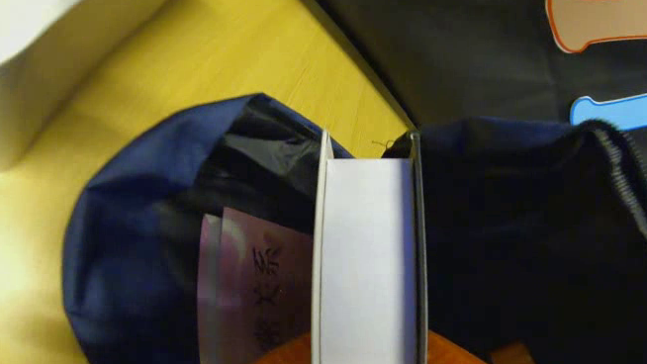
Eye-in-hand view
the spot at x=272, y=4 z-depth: 357 millimetres
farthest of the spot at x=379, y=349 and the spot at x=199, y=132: The spot at x=199, y=132
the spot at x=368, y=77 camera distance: 521 millimetres
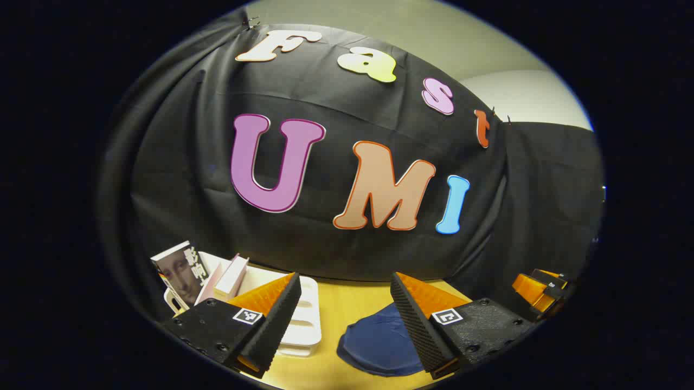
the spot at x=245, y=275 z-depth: 362 millimetres
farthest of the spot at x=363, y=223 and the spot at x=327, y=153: The spot at x=363, y=223
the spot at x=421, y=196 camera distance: 582 millimetres
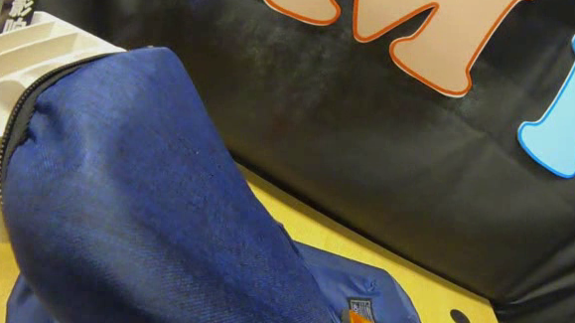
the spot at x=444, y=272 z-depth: 572 millimetres
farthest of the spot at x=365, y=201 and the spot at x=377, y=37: The spot at x=365, y=201
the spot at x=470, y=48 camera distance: 404 millimetres
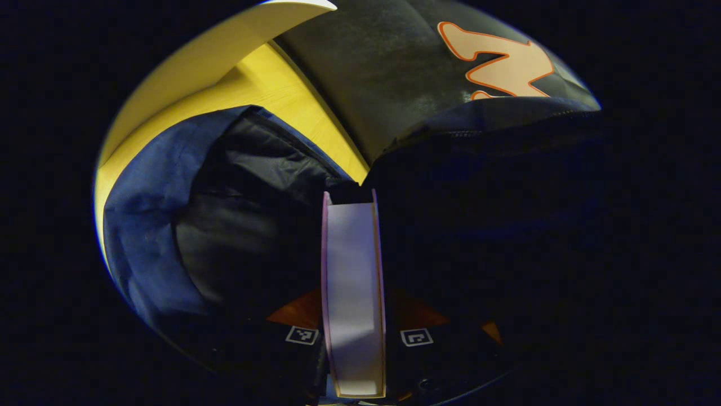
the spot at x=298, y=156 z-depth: 144 millimetres
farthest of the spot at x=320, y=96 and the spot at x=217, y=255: The spot at x=320, y=96
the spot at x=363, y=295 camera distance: 81 millimetres
